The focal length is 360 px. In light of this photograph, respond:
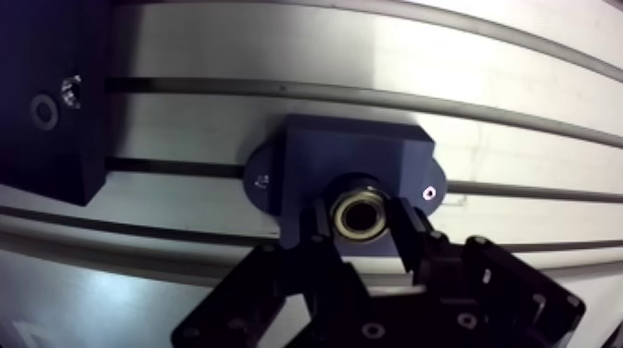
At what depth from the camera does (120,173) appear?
0.204 m

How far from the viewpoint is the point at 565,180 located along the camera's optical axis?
0.208 metres

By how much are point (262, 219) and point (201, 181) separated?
1.75 inches

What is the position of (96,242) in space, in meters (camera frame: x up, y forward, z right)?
(-0.048, 0.230, -0.149)

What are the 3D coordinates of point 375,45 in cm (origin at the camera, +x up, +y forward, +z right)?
(6.8, 17.1, 3.9)

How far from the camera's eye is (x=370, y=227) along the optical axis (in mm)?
177

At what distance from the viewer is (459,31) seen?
166 millimetres

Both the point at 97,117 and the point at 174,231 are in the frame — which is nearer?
the point at 97,117

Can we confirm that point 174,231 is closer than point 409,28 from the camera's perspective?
No

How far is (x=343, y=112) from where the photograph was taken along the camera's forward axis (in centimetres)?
18.8

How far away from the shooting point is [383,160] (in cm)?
17.4

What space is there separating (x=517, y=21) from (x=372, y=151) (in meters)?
0.118

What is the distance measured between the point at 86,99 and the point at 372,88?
15.1 centimetres

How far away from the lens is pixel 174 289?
0.232m

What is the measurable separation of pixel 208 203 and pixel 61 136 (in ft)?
0.339

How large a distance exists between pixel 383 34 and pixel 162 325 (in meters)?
0.259

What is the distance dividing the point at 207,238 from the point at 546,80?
24.4 cm

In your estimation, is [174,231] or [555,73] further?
[174,231]

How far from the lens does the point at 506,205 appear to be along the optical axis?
0.710 ft

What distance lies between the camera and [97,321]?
255 mm

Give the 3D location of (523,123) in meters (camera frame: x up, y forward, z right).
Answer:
(0.035, 0.195, 0.146)
